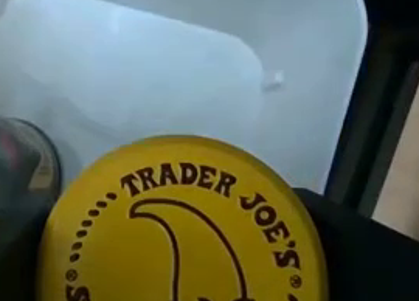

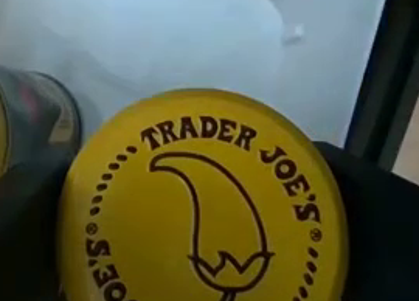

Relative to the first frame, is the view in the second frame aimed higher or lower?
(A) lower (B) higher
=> A
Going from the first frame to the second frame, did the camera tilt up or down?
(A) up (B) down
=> B
